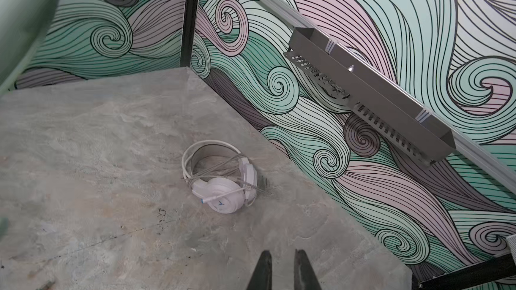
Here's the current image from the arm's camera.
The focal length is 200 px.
sideways move to the white headphones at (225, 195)	Left by 12.6 cm
approach-axis distance from the fingertips to the white headphones	30.3 cm
